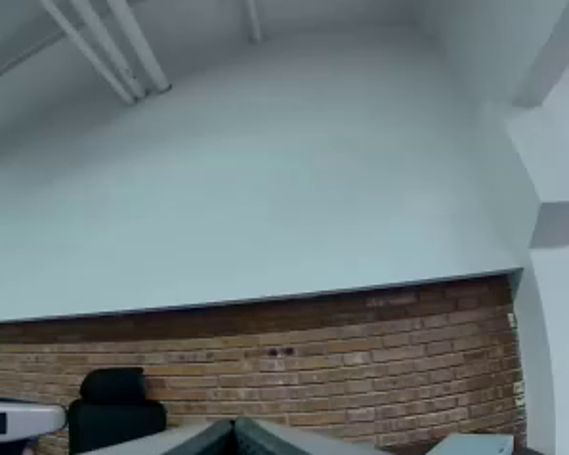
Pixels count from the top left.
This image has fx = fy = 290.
<question>How far does point column 249, row 190 lie from the point of view of this shot?
(a) 2.49 metres
(b) 1.31 metres
(c) 4.73 metres</question>
<answer>b</answer>
<question>What's the 3D distance point column 2, row 220 to point column 14, row 188?
(a) 0.24 metres
(b) 0.52 metres
(c) 0.11 metres
(d) 0.05 metres</question>
<answer>a</answer>
<question>How far is point column 428, row 287 from me, looking through this camera?
(a) 1.22 metres
(b) 0.68 metres
(c) 2.19 metres
(d) 3.94 metres</question>
<answer>a</answer>
<question>Work out how far point column 396, row 182 is from point column 428, row 287.
(a) 0.48 metres
(b) 0.76 metres</question>
<answer>a</answer>
<question>Point column 384, row 400 is how far from the camera?
(a) 1.04 metres
(b) 0.49 metres</question>
<answer>a</answer>
<question>As seen in the photo, which lies farther from the camera: point column 350, row 345 or point column 14, row 188?
(a) point column 350, row 345
(b) point column 14, row 188</question>
<answer>b</answer>
<question>What's the distance from my viewpoint to point column 396, row 182?
(a) 0.78 metres
(b) 1.28 metres</question>
<answer>b</answer>
<question>What is the depth value of point column 2, row 220?
(a) 0.70 metres
(b) 1.41 metres</question>
<answer>b</answer>
